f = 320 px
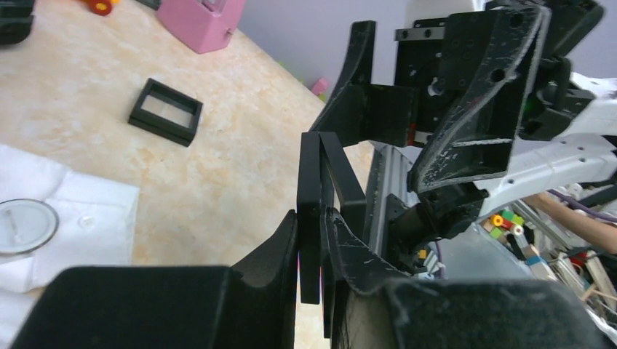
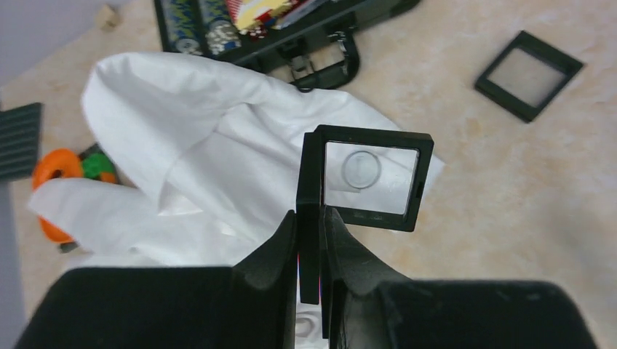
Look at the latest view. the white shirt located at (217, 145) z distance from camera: 14.0 inches
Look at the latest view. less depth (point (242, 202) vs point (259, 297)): point (259, 297)
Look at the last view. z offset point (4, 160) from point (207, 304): 19.5 inches
